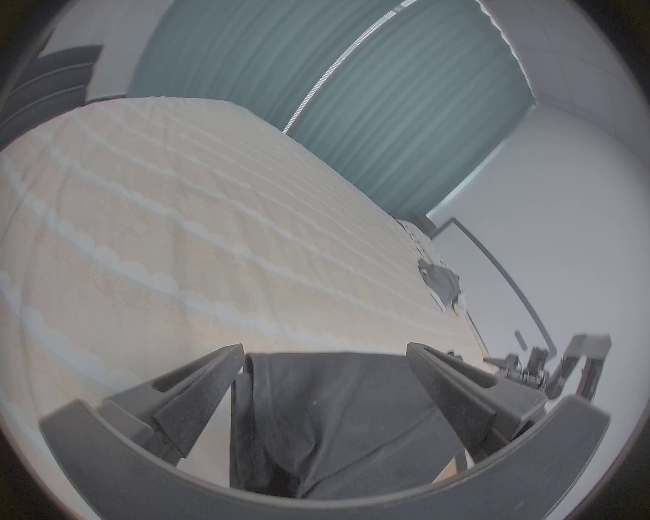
How much distance separates the camera from the spot at pixel 302,131? A rough figure will do. ~125 centimetres.
How much distance separates the camera from the spot at pixel 187,402? A rough figure will do. ~4 centimetres.
How much distance separates the camera from the spot at pixel 214,161? A rough figure will do. ~27 centimetres.
